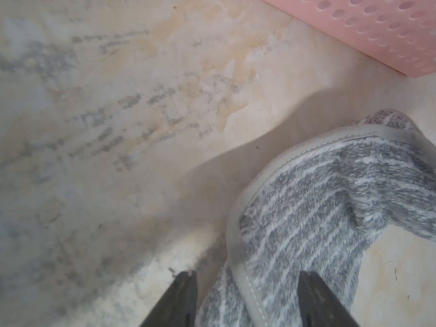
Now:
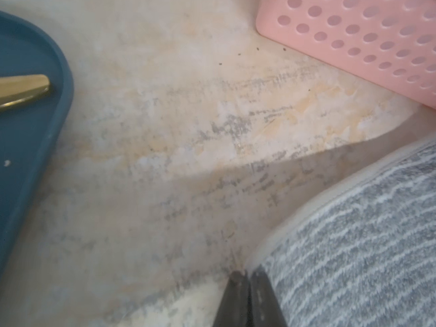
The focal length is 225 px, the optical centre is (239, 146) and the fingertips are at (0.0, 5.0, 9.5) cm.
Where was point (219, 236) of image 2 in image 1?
[33, 223]
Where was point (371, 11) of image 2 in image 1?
out of view
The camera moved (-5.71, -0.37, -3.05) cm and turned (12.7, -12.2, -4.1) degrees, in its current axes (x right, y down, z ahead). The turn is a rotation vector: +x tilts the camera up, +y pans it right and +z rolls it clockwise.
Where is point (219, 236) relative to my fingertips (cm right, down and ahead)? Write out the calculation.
In image 1: (33, 223)
Lens distortion: small
Corrected for the turn = (33, 223) rotated by (-12.7, 12.2, 4.1) degrees = (88, 253)
Parallax in x = 88 − 219 = -131 px
Pixels from centre = 88 − 239 = -151 px
Depth = (focal length × move right − pixels from centre × move ahead) ÷ parallax = (225 × (-5.71) − (-151) × (-3.05)) ÷ (-131) = (-1284.75 − 460.55) ÷ (-131) = -1745.3 ÷ (-131) = 13.3 cm
Right of the camera ≈ -1.2 cm
Down from the camera ≈ 5.0 cm
Offset = (right, down, depth) − fingertips = (-1.2, 5.0, 13.3) − (0.0, 5.0, 9.5) = (-1.2, 0.0, 3.8) cm
Would the fingertips close on that exact spot? no
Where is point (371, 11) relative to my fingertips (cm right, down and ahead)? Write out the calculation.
In image 1: out of view, so can't triangulate
Depth ≈ 13.2 cm
Right of the camera ≈ 7.8 cm
Down from the camera ≈ -7.4 cm
Offset = (right, down, depth) − fingertips = (7.8, -7.4, 13.2) − (0.0, 5.0, 9.5) = (7.8, -12.4, 3.7) cm
Would the fingertips close on that exact spot? no
